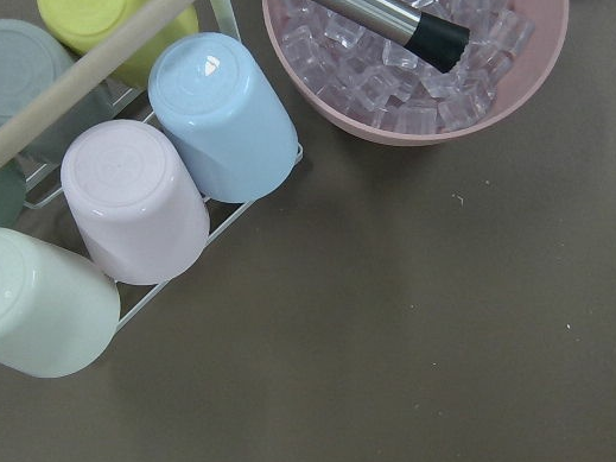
Let me know whether the surface at 268,345 is farther from the camera than 70 cm.
[a] Yes [b] No
b
Please estimate how far the surface at 75,232 lies from the surface at 7,140.
[a] 30.8 cm [b] 17.6 cm
b
What's the camera's distance to the surface at 470,54?
[a] 158.8 cm [b] 100.4 cm [c] 40.2 cm [d] 63.5 cm
c
Determine whether the surface at 7,140 or the surface at 325,264 is closer to the camera.
[a] the surface at 7,140 [b] the surface at 325,264
a
Please verify whether the lens is less than 100 cm from the surface at 544,192.
[a] No [b] Yes
b
In the actual world, the surface at 325,264 is how far from the surface at 147,232?
[a] 130.7 cm [b] 34.0 cm [c] 17.3 cm [d] 66.6 cm
c
What's the depth of the surface at 75,232 in this frame?
[a] 67.5 cm [b] 42.7 cm
b
